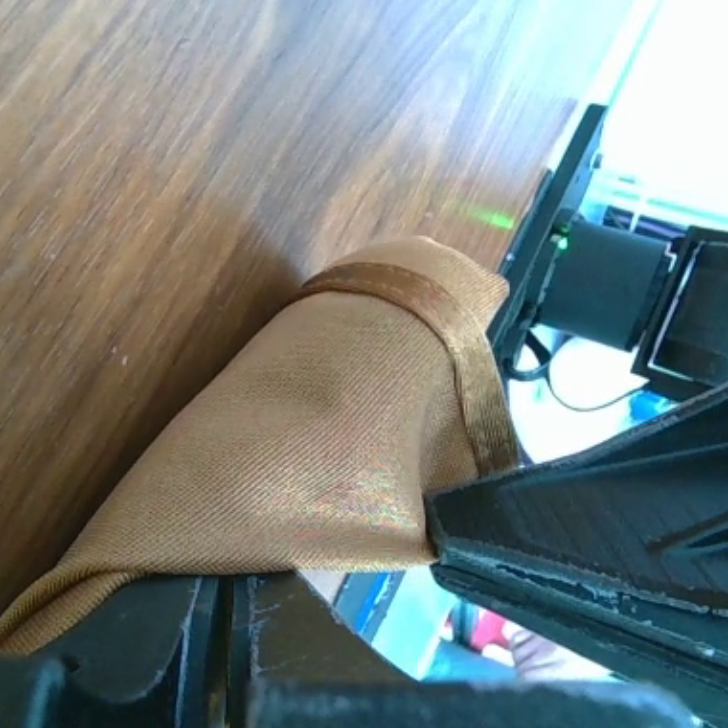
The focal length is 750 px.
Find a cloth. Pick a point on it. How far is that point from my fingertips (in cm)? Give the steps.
Where the fingertips would meet: at (235, 510), depth ≈ 14.8 cm
Cloth: at (361, 405), depth ≈ 11.9 cm
Ahead = object depth - fingertip depth = 11.9 - 14.8 = -2.9 cm
Right of the fingertips ≈ 2.2 cm
Down from the fingertips ≈ -2.2 cm
Distance = √(ahead² + right² + down²) = √((-2.9)² + 2.2² + (-2.2)²) = 4.3 cm
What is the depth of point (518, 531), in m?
0.118
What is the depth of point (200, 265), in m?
0.128
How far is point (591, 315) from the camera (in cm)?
40.3
